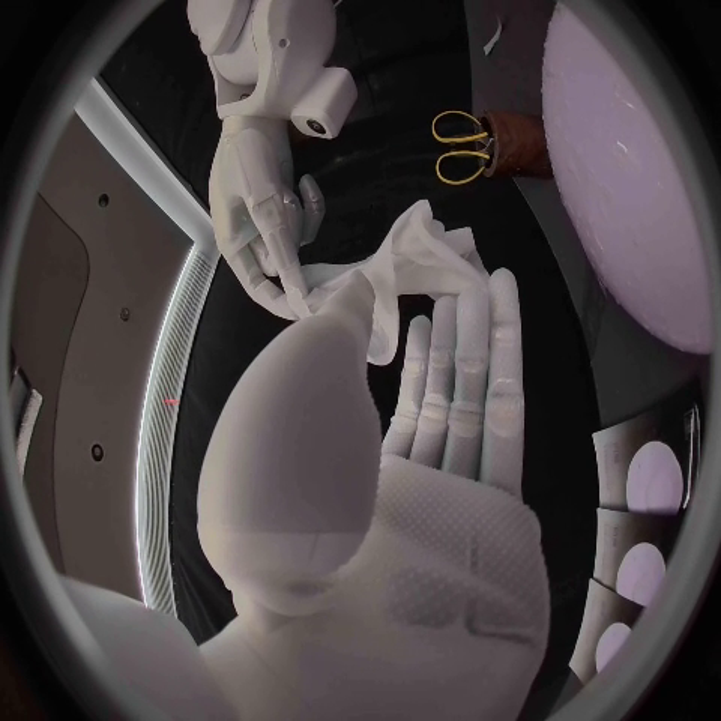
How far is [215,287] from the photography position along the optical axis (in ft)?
3.68

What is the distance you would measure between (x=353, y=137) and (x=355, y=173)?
0.27m

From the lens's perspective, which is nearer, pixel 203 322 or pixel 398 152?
pixel 398 152

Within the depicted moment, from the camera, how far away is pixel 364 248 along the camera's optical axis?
28.98 inches

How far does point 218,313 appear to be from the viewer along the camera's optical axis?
3.329ft

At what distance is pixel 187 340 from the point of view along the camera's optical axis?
40.22 inches

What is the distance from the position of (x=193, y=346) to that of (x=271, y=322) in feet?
2.44

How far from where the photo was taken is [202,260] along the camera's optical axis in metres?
1.10

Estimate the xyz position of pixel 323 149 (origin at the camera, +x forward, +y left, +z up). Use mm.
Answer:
(959, 235, 1030)

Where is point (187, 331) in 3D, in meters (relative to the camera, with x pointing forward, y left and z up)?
(1.022, 1.137, 0.161)

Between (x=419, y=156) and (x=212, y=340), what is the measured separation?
51.53 inches

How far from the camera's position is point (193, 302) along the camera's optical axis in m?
1.06

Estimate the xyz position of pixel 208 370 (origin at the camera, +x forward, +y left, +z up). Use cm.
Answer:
(91.5, 83.7, -3.5)

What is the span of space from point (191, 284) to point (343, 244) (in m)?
1.10

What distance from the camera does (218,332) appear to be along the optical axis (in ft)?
3.16

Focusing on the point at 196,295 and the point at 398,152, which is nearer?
the point at 398,152

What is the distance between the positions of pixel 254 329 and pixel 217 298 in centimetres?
52.7

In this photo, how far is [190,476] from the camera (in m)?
0.79

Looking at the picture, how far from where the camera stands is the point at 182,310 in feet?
3.27

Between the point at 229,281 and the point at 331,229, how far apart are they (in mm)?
729
